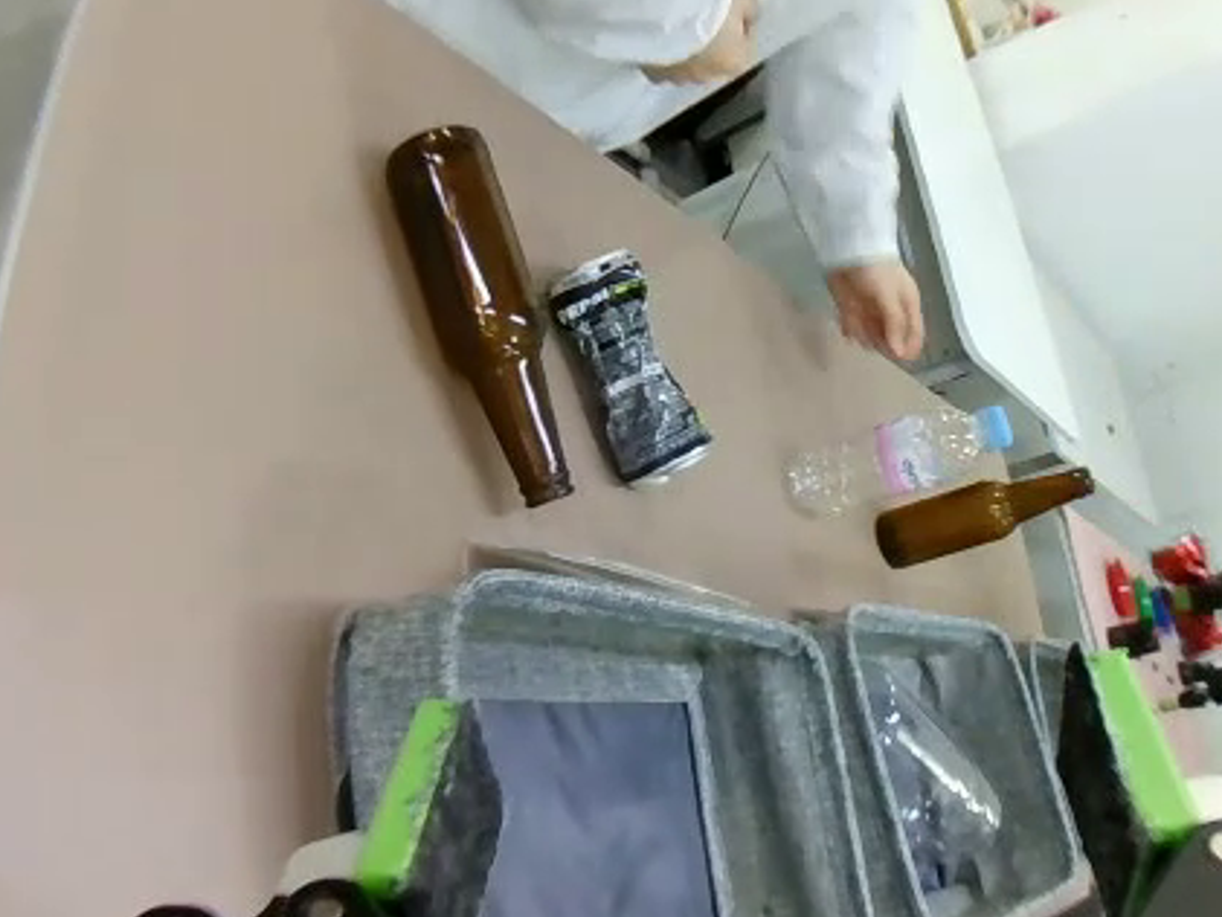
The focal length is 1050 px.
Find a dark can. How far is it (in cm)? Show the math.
Pixel: (628, 364)
Edge pixels: (583, 267), (669, 477)
Size in pixels = √((669 - 583)² + (477 - 267)²) = 227 px
Real size ≈ 12.7 cm
Depth = focal length · real size / size in pixels = 1050 · 12.7 / 227 = 58.7 cm
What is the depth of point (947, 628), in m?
0.751
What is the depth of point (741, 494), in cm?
73.1
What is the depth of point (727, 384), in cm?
76.8
